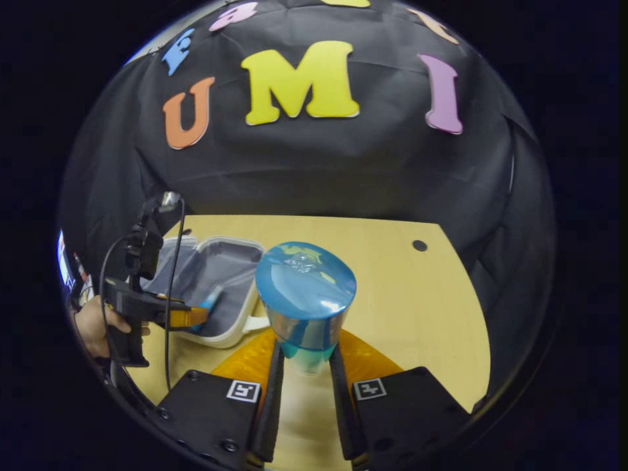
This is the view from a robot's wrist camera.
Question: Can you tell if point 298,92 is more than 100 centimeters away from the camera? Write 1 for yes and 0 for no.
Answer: 0

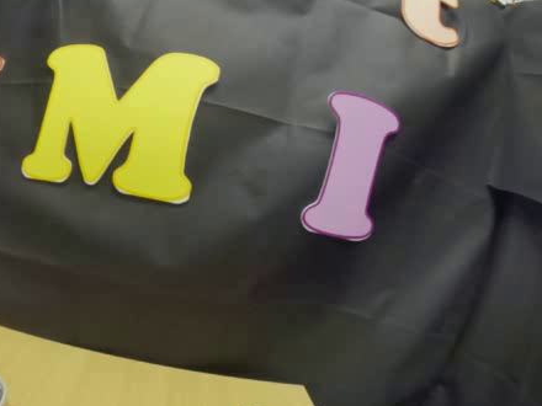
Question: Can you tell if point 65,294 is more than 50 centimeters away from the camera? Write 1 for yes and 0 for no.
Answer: 1

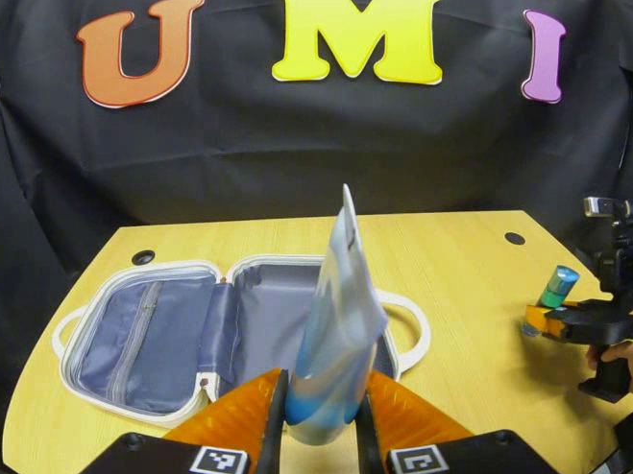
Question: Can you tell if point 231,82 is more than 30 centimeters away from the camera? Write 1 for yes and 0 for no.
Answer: 1

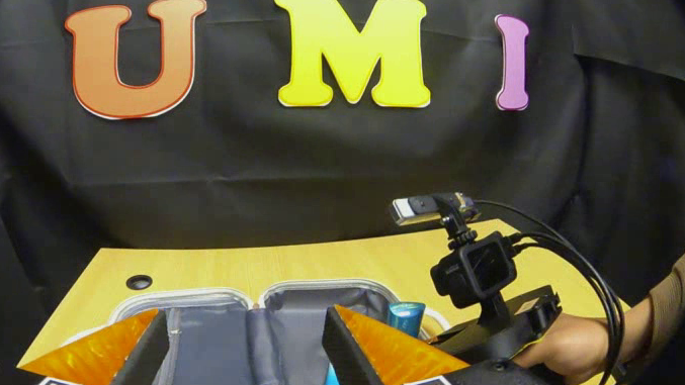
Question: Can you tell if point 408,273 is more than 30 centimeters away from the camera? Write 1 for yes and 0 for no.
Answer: 1

